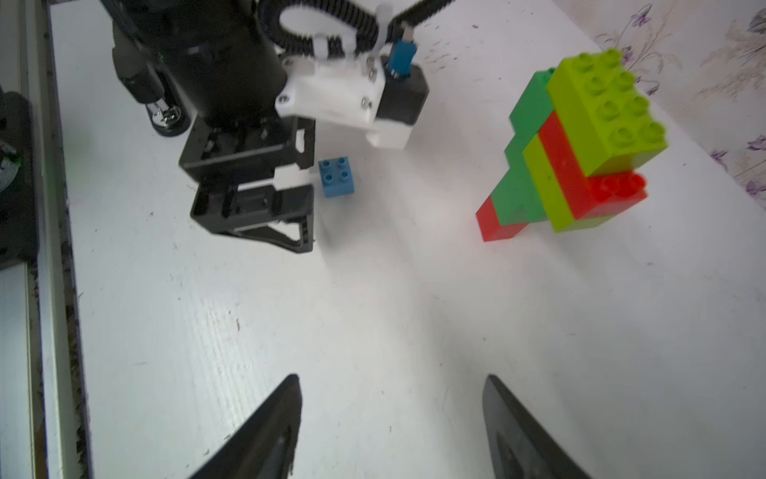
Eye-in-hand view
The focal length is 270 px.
- how wide the small blue brick at x=336, y=176 is? In m, please. Return JSON.
- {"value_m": 0.032}
- Estimate how far from the lens the small blue brick at x=336, y=176 is. In m, please. Return JSON.
- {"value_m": 0.281}
